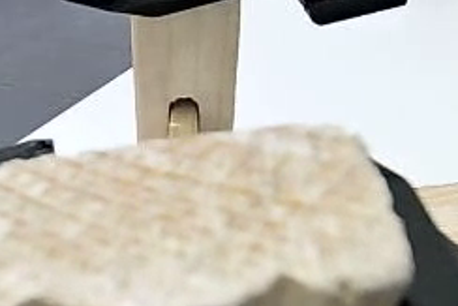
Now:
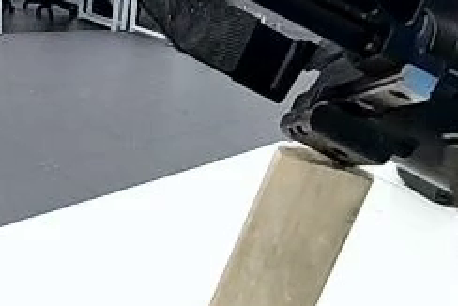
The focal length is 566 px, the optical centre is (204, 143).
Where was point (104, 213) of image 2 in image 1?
[93, 104]
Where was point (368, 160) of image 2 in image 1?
moved
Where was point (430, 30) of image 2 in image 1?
moved
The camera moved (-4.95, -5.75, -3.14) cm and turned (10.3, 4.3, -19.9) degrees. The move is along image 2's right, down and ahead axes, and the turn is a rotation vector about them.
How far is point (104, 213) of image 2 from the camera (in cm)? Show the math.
In image 1: (93, 104)
Lens distortion: small
Without the rotation = (93, 104) rotated by (-10.3, -4.3, 19.9) degrees = (52, 161)
Parallax in x = 52 - 104 = -52 px
Pixels from centre = 52 - 204 = -152 px
Depth = (focal length * move right - pixels from centre * move ahead) / parallax = (566 * (-4.95) - (-152) * (-3.14)) / (-52) = (-2801.7 - 477.28) / (-52) = -3278.98 / (-52) = 63.1 cm
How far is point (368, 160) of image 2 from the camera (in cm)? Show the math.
In image 1: it moved, so can't triangulate
Depth: about 17.8 cm
